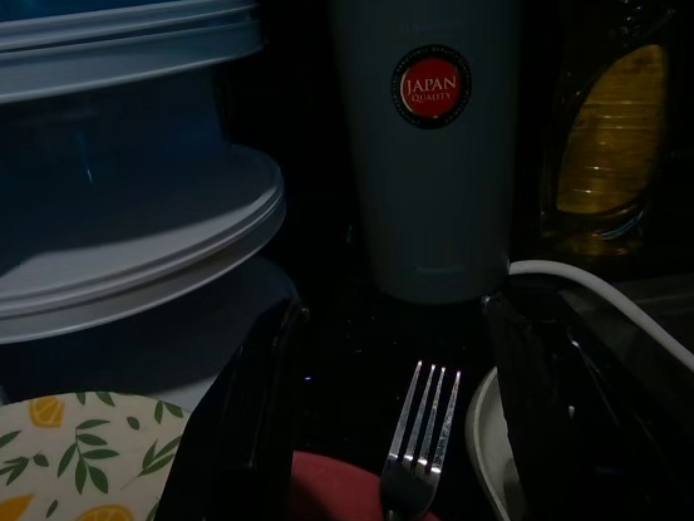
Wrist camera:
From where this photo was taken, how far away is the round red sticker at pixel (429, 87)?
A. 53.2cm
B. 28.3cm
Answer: B
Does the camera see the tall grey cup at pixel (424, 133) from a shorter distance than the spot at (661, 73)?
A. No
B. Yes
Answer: B
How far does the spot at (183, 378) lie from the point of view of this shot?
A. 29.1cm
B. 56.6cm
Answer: A
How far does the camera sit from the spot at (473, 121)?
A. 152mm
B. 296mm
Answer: B
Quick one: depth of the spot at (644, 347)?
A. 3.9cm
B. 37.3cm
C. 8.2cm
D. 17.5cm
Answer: B
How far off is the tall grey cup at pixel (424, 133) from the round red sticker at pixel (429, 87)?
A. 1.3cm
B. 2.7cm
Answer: B
